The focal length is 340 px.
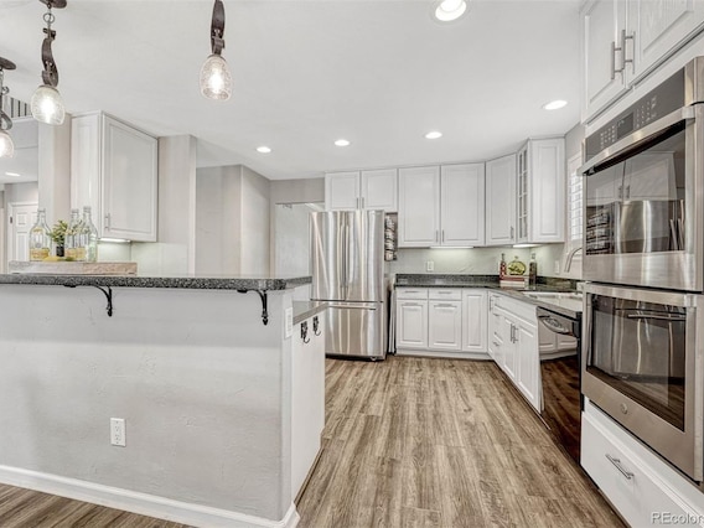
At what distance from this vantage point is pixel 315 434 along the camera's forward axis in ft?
6.34

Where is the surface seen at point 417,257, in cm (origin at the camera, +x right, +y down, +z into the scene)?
(92, -10, 492)

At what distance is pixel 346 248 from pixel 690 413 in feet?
11.2

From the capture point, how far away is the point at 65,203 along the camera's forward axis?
290cm

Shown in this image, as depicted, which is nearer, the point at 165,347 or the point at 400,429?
the point at 165,347

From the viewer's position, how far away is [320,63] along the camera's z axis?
2.20 metres

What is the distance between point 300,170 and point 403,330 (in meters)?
2.63

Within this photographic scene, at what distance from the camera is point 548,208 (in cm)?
354

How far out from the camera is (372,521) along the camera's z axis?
153 centimetres

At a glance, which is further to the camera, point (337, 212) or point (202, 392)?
point (337, 212)

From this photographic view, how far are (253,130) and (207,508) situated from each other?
306 centimetres

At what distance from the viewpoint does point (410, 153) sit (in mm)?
4038

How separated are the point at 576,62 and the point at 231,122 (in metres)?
2.71

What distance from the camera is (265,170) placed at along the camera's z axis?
4830 mm

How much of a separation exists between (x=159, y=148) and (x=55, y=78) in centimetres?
193

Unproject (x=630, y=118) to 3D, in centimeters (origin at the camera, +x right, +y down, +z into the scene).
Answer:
(110, -58, 140)

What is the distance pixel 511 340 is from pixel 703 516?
2134mm

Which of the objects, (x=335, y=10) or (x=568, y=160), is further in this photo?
(x=568, y=160)

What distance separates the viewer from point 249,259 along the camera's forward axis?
4868mm

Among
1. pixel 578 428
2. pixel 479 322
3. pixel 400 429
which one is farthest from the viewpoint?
pixel 479 322

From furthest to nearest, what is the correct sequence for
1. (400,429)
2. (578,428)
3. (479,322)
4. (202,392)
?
1. (479,322)
2. (400,429)
3. (578,428)
4. (202,392)

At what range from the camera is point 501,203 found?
4208mm

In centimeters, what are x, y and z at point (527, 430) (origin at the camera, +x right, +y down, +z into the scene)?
(121, 116, 242)
